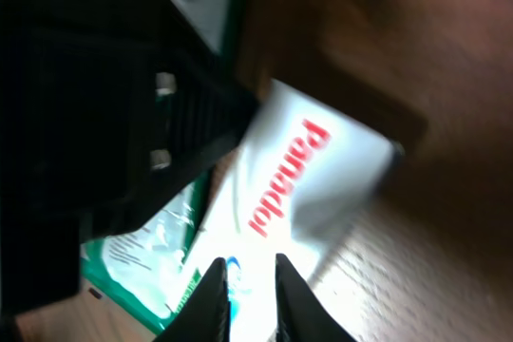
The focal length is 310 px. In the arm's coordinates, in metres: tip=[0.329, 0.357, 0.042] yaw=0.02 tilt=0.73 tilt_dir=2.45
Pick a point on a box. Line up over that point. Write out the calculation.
Box: at (308, 191)
Spot straight below the gripper: (301, 253)
Offset right in the image: about 0.004 m
Offset up in the image: about 0.027 m
Image right, in the arm's axes = (cos(yaw), sin(yaw)) = (cos(0.02), sin(0.02)) = (1.000, 0.020)
Image up, in the arm's axes = (-sin(yaw), cos(yaw)) = (-0.020, 1.000)
Move = offset right * image right + offset up * image up = 0.004 * (1.000, 0.020) + 0.027 * (-0.020, 1.000) = (0.003, 0.027) m
New position = tip + move = (0.329, 0.357) + (0.003, 0.027) = (0.332, 0.384) m
Length of the move = sqrt(0.003^2 + 0.027^2) = 0.027 m
Lined up to begin with (within 0.02 m)? 0.027 >= 0.02, so no
